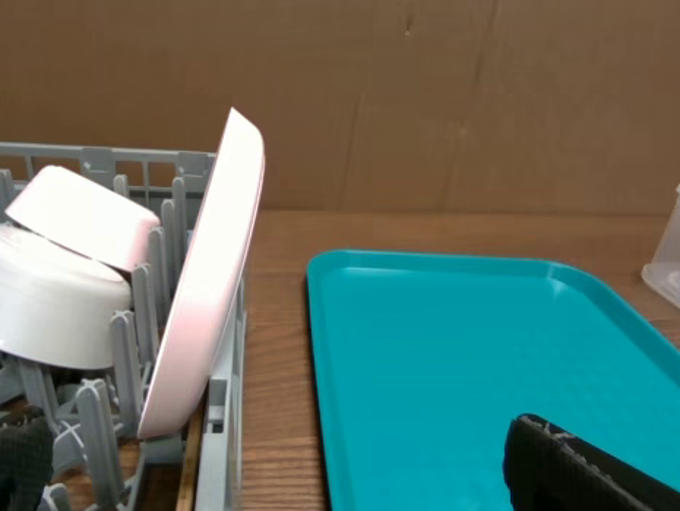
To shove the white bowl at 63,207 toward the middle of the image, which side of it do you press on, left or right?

left

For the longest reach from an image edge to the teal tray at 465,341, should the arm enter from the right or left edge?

left

